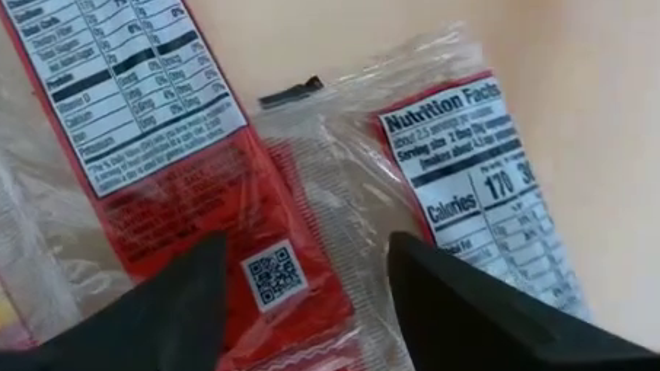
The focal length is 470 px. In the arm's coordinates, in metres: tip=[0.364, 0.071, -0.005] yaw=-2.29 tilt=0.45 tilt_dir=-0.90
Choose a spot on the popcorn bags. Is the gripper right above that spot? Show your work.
Popcorn bags: at (171, 181)
Spot straight below the gripper: (315, 249)
Gap right in the image ≈ -0.033 m
Gap up in the image ≈ 0.016 m
Image right, in the arm's axes = (cos(yaw), sin(yaw)) = (cos(-2.29), sin(-2.29)) = (-0.659, -0.752)
Image up, in the arm's axes = (-sin(yaw), cos(yaw)) = (0.752, -0.659)
Move = gap right × image right + gap up × image up = -0.033 × (-0.659, -0.752) + 0.016 × (0.752, -0.659) = (0.034, 0.014) m
New position = tip + move = (0.364, 0.071) + (0.034, 0.014) = (0.398, 0.085) m
Distance to move = √(0.034² + 0.014²) = 0.037 m
Lined up (within 0.02 m)? 0.037 ≥ 0.02, so no
